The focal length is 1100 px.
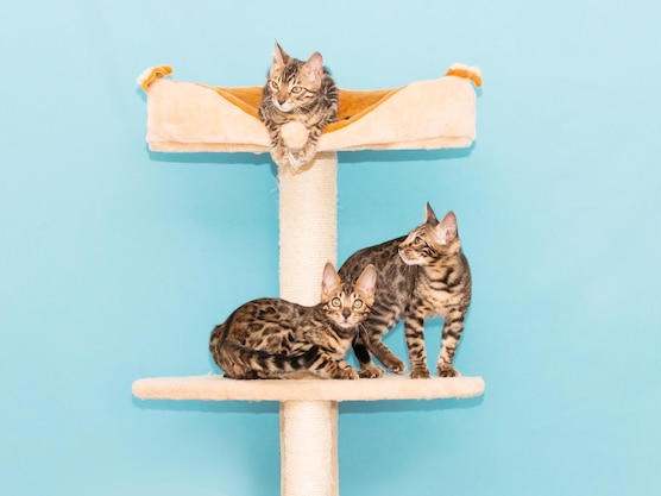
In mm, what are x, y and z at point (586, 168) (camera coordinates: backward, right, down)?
(-2887, 672, -209)

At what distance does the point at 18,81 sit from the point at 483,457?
156 cm

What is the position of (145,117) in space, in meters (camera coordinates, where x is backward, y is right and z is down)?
(-2.87, -0.49, -0.34)

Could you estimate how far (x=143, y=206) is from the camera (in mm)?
2868

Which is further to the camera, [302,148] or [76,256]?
[76,256]

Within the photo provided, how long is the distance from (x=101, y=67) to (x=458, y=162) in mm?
968

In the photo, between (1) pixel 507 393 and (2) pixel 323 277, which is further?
(1) pixel 507 393

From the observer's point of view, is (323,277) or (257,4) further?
(257,4)

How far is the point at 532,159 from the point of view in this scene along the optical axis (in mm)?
2891

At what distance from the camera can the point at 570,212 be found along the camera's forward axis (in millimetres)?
2885

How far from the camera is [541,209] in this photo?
2892 millimetres

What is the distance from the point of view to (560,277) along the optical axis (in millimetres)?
2884

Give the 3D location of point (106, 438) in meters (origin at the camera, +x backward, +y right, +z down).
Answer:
(-2.85, -0.58, 0.50)

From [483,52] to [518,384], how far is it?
0.88 meters

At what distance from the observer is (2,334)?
282 centimetres

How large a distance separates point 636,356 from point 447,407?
20.1 inches

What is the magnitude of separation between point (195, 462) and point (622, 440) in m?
1.12

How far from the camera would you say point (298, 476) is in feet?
8.07

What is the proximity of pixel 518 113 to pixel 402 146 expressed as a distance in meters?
0.63

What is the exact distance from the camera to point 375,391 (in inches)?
88.2

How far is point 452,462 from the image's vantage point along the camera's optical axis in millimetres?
2908
